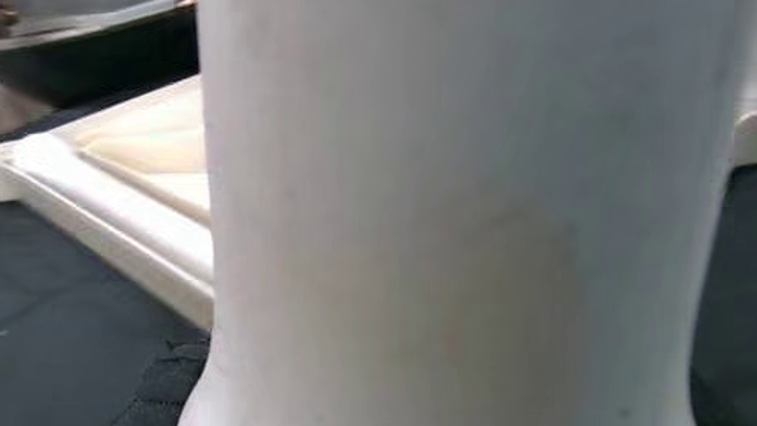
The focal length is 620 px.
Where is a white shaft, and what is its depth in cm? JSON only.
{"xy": [471, 111], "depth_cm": 4.8}
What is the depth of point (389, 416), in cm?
5.7
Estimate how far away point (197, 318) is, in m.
0.316
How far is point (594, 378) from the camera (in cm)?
5.7
